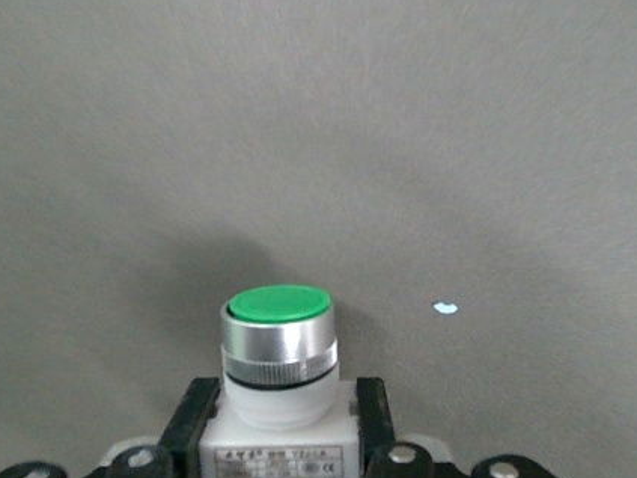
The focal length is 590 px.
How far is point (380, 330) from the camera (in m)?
0.176
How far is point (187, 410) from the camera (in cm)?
14.1
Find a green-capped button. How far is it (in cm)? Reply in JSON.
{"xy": [271, 303], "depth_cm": 14.3}
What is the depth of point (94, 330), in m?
0.181
